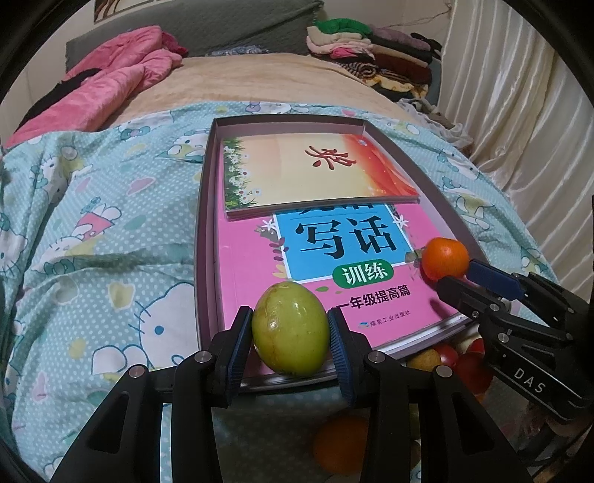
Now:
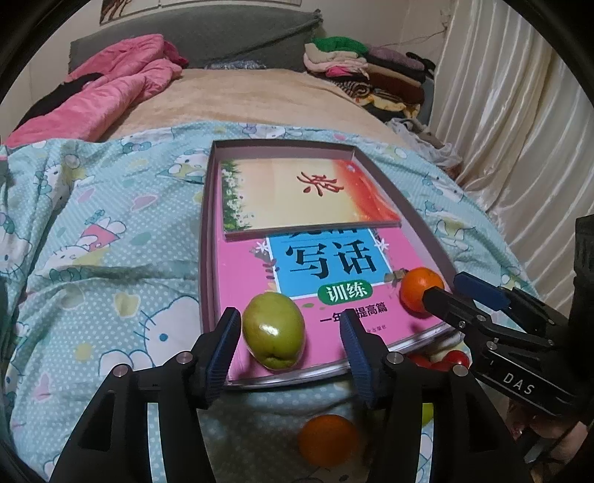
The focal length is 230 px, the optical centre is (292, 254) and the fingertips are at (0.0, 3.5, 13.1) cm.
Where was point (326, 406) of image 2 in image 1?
[345, 407]
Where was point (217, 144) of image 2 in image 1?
[219, 122]
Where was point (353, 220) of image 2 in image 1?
[368, 194]
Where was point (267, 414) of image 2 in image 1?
[277, 417]
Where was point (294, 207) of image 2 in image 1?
[303, 182]
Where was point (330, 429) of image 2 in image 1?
[350, 433]
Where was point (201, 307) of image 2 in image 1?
[197, 296]
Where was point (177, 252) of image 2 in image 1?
[174, 234]
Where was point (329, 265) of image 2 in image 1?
[344, 244]
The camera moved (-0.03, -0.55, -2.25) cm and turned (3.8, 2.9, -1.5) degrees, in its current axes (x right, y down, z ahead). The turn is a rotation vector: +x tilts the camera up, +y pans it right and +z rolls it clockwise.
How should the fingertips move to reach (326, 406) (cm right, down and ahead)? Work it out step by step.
Match in image 1: (345, 407)
Lens distortion: large, but it has little effect on this depth
Without the rotation = (345, 407) rotated by (-3.8, -2.9, 1.5) degrees = (331, 430)
Shift in y = 430 − 406 = 24 px
Pixels from centre = 430 − 254 = 176 px
Depth = (focal length × move down − pixels from centre × move ahead) / shift = (230 × (-0.55) − 176 × (-2.25)) / 24 = (-126.5 − (-396)) / 24 = 269.5 / 24 = 11.2 cm
Right of the camera ≈ 2.0 cm
Down from the camera ≈ 8.9 cm
From the fingertips = (right, down, depth) − fingertips = (2.0, 8.9, 11.2) − (0.0, 3.5, 13.1) = (2.0, 5.4, -1.9) cm
Between the fingers? no
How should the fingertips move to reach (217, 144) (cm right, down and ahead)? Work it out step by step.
Match in image 1: (219, 122)
Lens distortion: too large to triangulate
Estimated depth ≈ 28.4 cm
Right of the camera ≈ -10.5 cm
Down from the camera ≈ -15.4 cm
From the fingertips = (right, down, depth) − fingertips = (-10.5, -15.4, 28.4) − (0.0, 3.5, 13.1) = (-10.5, -18.9, 15.3) cm
Between the fingers? no
